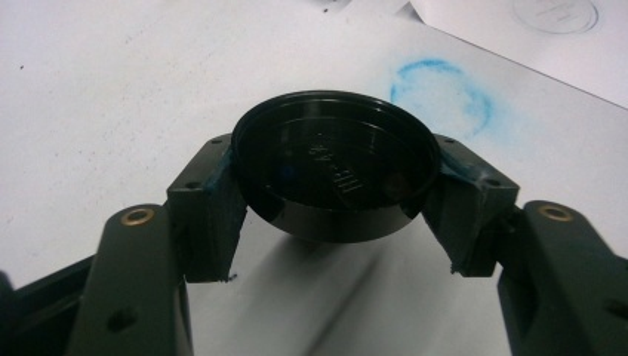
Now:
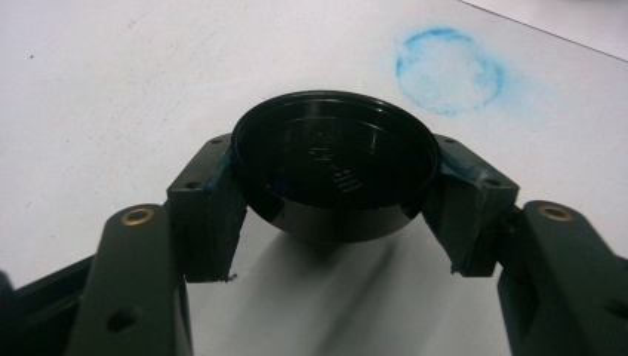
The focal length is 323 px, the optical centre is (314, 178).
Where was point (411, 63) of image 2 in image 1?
[404, 91]
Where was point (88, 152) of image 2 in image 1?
[77, 167]
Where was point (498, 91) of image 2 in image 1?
[486, 121]
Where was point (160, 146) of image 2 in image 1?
[154, 163]
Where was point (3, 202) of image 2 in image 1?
out of view
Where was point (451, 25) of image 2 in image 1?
[442, 57]
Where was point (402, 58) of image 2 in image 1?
[396, 86]
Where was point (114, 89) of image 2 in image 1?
[108, 104]
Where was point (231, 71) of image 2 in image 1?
[229, 92]
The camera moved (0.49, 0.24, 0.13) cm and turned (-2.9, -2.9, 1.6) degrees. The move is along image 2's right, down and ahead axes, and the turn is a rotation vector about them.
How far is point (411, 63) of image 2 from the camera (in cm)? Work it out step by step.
Match in image 1: (404, 91)
Lens distortion: small
With the camera's turn undone = (404, 91) rotated by (2.9, 2.9, -1.6) degrees = (421, 69)
Shift in x = 421 - 411 = 10 px
Pixels from centre = 421 - 314 = 107 px
Depth = (focal length * move right - pixels from centre * move ahead) / shift = (323 * 0.49 - 107 * 0.13) / 10 = (158.27 - 13.91) / 10 = 144.36 / 10 = 14.4 cm
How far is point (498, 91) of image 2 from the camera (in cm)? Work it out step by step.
Match in image 1: (486, 121)
Lens distortion: small
With the camera's turn undone = (486, 121) rotated by (2.9, 2.9, -1.6) degrees = (508, 97)
Shift in x = 508 - 498 = 10 px
Pixels from centre = 508 - 314 = 194 px
Depth = (focal length * move right - pixels from centre * move ahead) / shift = (323 * 0.49 - 194 * 0.13) / 10 = (158.27 - 25.22) / 10 = 133.05 / 10 = 13.3 cm
